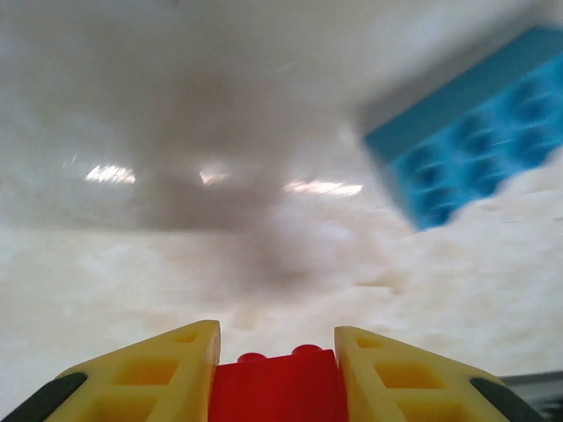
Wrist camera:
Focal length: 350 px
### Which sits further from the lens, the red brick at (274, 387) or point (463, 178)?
point (463, 178)

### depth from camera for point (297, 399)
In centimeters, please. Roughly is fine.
7 cm

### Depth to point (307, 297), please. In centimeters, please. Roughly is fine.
15 cm

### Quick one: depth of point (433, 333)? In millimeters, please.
182 mm

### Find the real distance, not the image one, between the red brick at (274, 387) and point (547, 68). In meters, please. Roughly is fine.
0.10 m

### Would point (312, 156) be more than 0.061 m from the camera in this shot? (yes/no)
yes

